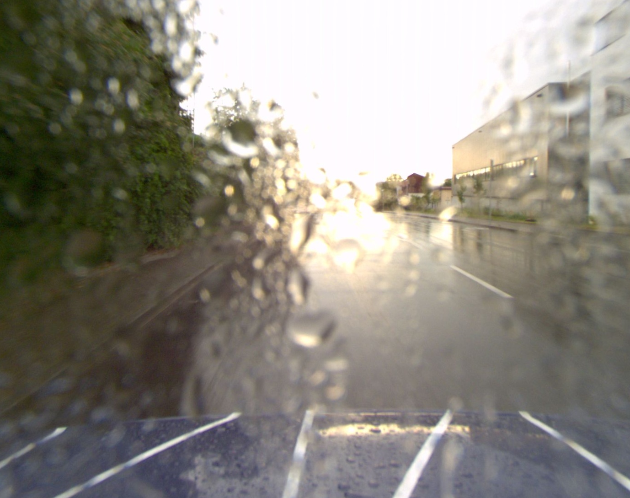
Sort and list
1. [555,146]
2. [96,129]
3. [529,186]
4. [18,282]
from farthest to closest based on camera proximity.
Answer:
[529,186] > [555,146] > [18,282] > [96,129]

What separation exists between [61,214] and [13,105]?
3.01 meters

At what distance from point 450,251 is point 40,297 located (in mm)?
10122

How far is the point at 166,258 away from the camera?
10.9 metres

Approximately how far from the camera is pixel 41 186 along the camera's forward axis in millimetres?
5189

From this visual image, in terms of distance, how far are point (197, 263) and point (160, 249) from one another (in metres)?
1.65

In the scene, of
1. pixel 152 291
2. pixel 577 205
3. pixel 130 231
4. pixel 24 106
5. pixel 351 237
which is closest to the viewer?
pixel 24 106

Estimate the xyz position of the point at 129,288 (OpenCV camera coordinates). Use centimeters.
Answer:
(-331, 67, 746)

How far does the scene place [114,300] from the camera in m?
6.60

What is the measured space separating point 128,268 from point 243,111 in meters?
26.2

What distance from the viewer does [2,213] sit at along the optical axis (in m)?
5.00

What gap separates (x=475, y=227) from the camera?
21.1 meters

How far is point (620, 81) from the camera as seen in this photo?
19.3 m

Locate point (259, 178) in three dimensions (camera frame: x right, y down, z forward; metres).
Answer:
(-4.05, -5.19, 29.79)

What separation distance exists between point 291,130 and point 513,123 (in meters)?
20.4

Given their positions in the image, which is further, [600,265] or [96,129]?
[600,265]

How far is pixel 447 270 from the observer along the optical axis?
31.3 feet

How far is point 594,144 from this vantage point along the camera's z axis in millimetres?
21982

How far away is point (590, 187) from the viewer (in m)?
22.2

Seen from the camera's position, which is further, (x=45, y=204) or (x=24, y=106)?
(x=45, y=204)

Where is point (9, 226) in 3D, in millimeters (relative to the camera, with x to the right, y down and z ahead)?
(-4109, -317, 5544)

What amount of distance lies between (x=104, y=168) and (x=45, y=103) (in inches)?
77.0
